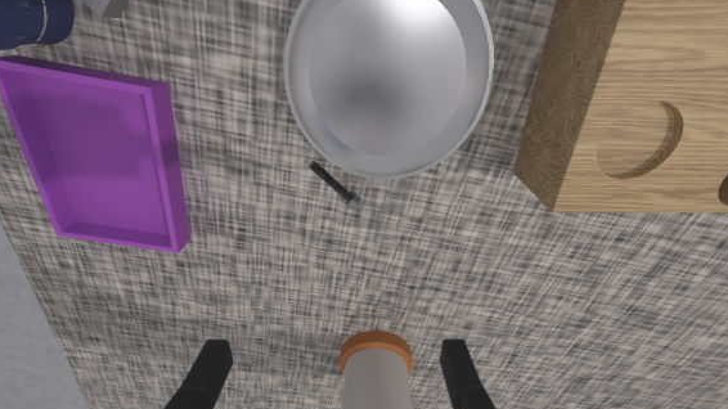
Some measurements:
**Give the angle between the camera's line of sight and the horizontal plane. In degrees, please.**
63

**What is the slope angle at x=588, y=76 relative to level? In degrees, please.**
90

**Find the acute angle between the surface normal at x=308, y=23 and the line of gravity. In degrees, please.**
38

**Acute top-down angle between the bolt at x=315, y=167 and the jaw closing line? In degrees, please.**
45

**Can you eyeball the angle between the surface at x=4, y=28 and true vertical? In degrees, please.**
2

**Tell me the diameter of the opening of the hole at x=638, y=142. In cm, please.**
5

